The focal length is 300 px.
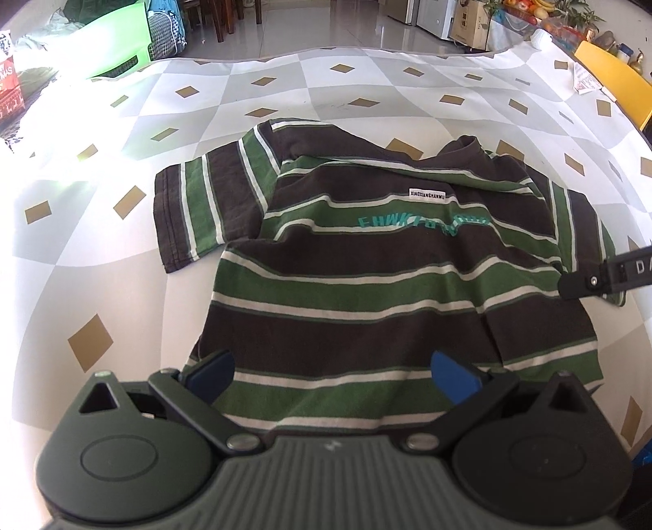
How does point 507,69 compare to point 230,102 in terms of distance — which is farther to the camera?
point 507,69

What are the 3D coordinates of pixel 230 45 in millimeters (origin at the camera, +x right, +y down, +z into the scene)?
(-678, -1559, 1472)

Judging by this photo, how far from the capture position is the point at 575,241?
0.873 feet

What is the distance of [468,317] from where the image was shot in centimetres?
21.3

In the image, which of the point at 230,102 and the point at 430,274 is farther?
the point at 230,102

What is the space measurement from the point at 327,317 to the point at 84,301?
248 mm

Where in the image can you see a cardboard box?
[472,20]

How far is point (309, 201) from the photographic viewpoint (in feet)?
0.900

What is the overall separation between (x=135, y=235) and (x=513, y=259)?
377mm

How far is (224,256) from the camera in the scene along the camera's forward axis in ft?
0.731

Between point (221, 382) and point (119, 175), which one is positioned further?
point (119, 175)

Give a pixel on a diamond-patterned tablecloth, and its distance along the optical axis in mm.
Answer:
(366, 73), 531 mm

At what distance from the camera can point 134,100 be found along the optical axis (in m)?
0.464

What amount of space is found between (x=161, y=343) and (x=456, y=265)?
25.1cm

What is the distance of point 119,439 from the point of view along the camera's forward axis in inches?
2.02

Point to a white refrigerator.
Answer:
(431, 16)

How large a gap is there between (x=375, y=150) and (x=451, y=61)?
668 mm

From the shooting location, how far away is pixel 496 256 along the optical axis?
0.228m

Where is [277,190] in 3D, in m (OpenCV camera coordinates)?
(-0.054, -0.090, 0.288)

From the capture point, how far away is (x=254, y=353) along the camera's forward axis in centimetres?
20.5
